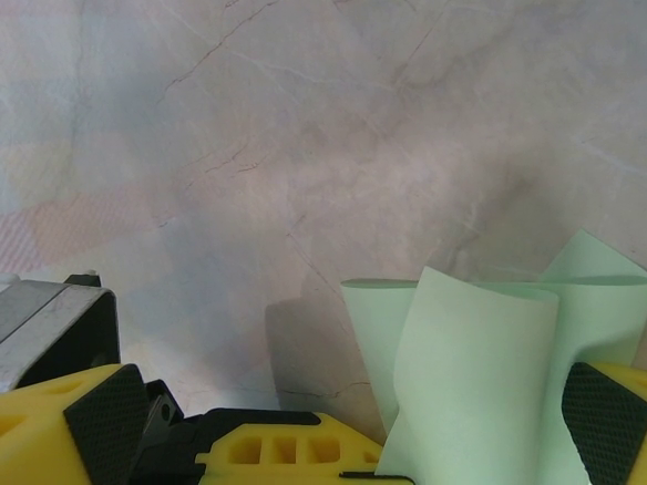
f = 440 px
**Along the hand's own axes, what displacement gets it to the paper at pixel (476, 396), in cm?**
right: 2.9, down: 1.0, forward: 0.5

